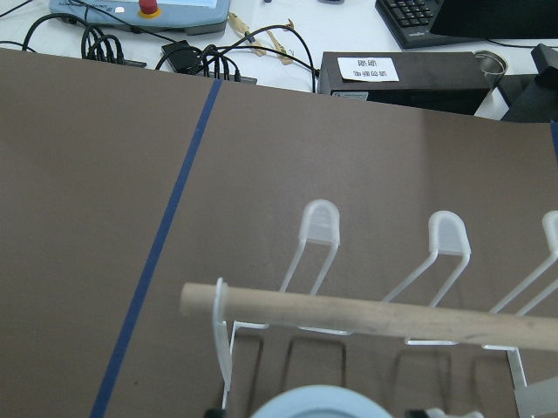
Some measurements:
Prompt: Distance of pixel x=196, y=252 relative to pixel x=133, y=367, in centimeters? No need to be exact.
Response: 11 cm.

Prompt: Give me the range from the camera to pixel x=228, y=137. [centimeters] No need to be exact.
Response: 44 cm.

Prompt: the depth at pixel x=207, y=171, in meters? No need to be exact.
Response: 0.41 m.

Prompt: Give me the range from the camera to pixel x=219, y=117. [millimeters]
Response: 452 mm.

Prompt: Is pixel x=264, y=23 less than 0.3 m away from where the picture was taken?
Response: No.

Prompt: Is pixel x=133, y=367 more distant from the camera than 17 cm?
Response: Yes.

